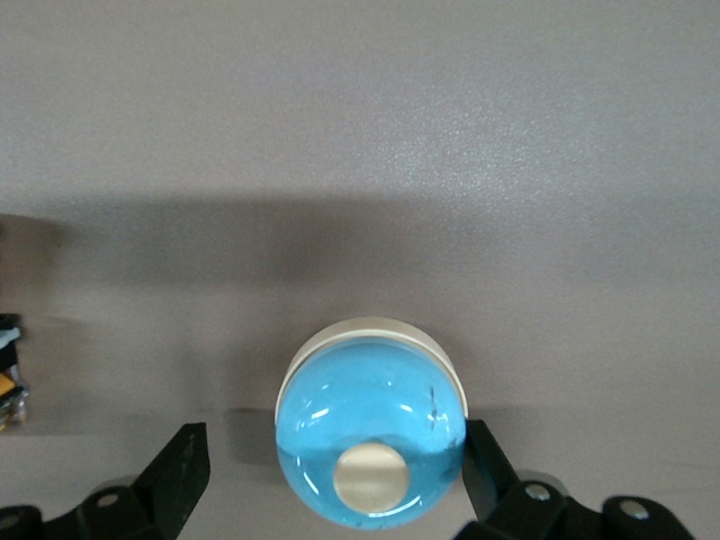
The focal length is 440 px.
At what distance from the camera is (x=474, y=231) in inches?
5.70

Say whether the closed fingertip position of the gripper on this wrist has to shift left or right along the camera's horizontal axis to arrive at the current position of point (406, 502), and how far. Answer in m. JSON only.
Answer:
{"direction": "right", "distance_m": 0.023}

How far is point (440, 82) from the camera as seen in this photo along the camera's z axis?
137 mm

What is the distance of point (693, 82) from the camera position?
0.446ft

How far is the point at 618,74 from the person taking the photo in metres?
0.136

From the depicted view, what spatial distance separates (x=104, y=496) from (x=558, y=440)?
144 mm

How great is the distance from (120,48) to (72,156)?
3.8 cm

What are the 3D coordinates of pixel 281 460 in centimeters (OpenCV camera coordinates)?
(-2.3, 5.5, 12.6)

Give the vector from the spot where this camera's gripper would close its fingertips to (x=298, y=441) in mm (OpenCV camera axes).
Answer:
(-7, -13, -43)

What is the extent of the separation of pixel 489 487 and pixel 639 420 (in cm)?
7.6

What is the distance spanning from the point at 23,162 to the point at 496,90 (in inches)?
6.14

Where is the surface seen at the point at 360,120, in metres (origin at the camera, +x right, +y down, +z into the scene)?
(-0.001, -0.048, 0.139)

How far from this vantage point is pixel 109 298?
15.0 cm

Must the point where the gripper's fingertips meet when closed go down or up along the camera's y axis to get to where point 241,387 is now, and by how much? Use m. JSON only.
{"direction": "up", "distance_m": 0.018}

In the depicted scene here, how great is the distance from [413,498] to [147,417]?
100 millimetres

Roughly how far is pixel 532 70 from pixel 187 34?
0.109 meters

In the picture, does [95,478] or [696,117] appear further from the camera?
[95,478]

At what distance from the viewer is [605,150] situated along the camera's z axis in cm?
14.0

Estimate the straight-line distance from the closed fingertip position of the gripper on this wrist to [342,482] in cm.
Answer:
4.8

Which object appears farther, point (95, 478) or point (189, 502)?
point (95, 478)

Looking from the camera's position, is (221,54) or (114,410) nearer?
(221,54)

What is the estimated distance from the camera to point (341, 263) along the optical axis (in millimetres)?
147

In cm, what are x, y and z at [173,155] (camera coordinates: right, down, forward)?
(-6.2, -3.8, 14.2)

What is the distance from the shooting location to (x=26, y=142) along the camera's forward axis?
14.1 cm

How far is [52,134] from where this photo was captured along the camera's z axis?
0.461ft
